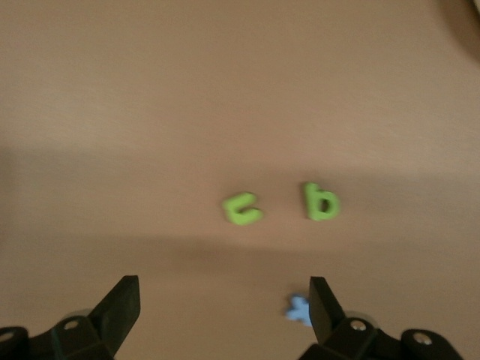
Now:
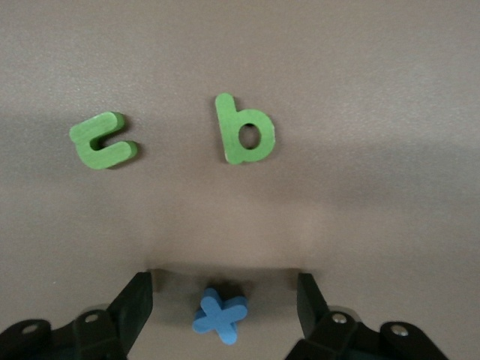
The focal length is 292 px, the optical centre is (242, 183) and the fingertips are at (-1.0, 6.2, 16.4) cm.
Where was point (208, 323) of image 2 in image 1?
[295, 314]
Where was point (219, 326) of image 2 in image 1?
[303, 316]
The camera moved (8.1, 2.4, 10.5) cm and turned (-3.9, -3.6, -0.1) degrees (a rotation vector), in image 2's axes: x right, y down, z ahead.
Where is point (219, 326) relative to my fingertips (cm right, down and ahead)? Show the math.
Match in image 1: (303, 316)
Lens distortion: small
Corrected for the turn = (303, 316) rotated by (3.9, 3.6, 0.1) degrees = (320, 295)
Shift in x = 320 − 219 = 101 px
Pixels from centre = 320 − 242 = 78 px
Depth = (focal length × move right − pixels from centre × move ahead) ÷ shift = (292 × 8.1 − 78 × 10.5) ÷ 101 = (2365.2 − 819) ÷ 101 = 1546.2 ÷ 101 = 15.3 cm
Right of the camera = (x − centre x) × depth ÷ focal length = (219 − 242) × 15.3 ÷ 292 = -1.2 cm
Down from the camera = (y − centre y) × depth ÷ focal length = (326 − 183) × 15.3 ÷ 292 = 7.5 cm
From the fingertips = (right, down, depth) − fingertips = (-1.2, 7.5, 15.3) − (-1.0, 6.2, 16.4) = (-0.2, 1.3, -1.1) cm
Between the fingers? maybe
